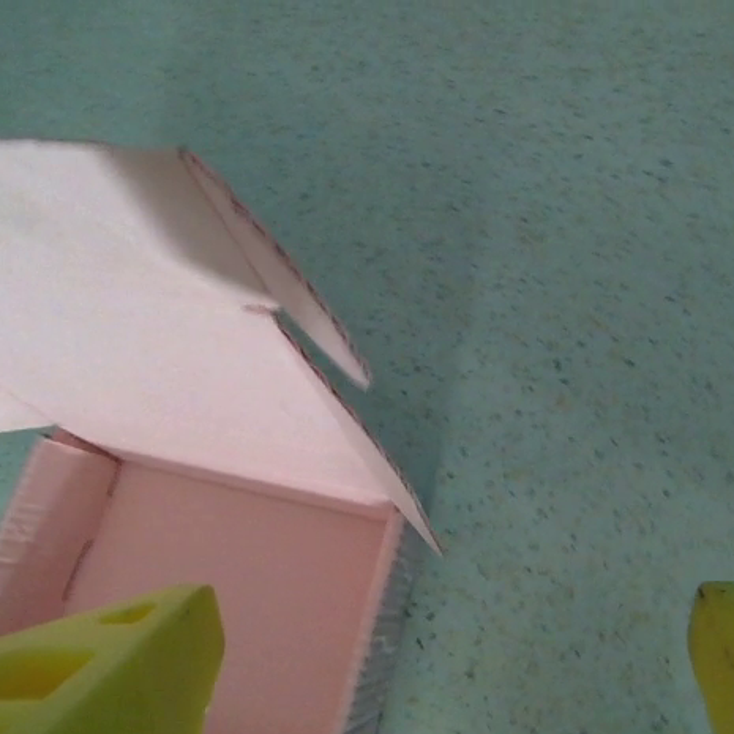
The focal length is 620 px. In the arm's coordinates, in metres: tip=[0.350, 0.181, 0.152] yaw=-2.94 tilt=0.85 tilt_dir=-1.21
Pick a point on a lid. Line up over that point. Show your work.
Lid: at (97, 316)
Spot straight below the gripper: (522, 621)
Offset right in the image ≈ -0.088 m
Offset up in the image ≈ 0.068 m
Image right, in the arm's axes = (cos(yaw), sin(yaw)) = (cos(-2.94), sin(-2.94)) = (-0.980, -0.200)
Image up, in the arm's axes = (-sin(yaw), cos(yaw)) = (0.200, -0.980)
Move = offset right · image right + offset up · image up = -0.088 · (-0.980, -0.200) + 0.068 · (0.200, -0.980) = (0.100, -0.049) m
Goal = tip + move = (0.350, 0.181) + (0.100, -0.049) = (0.450, 0.132) m
Distance to move = √(0.100² + (-0.049)²) = 0.111 m
Lined up before the move (within 0.02 m)? 0.111 ≥ 0.02, so no
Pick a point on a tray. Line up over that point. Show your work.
Tray: at (223, 553)
Spot straight below the gripper: (522, 621)
Offset right in the image ≈ -0.121 m
Offset up in the image ≈ 0.028 m
Image right, in the arm's axes = (cos(yaw), sin(yaw)) = (cos(-2.94), sin(-2.94)) = (-0.980, -0.200)
Image up, in the arm's axes = (-sin(yaw), cos(yaw)) = (0.200, -0.980)
Move = offset right · image right + offset up · image up = -0.121 · (-0.980, -0.200) + 0.028 · (0.200, -0.980) = (0.124, -0.003) m
Goal = tip + move = (0.350, 0.181) + (0.124, -0.003) = (0.474, 0.178) m
Distance to move = √(0.124² + (-0.003)²) = 0.124 m
Lined up before the move (within 0.02 m)? 0.124 ≥ 0.02, so no
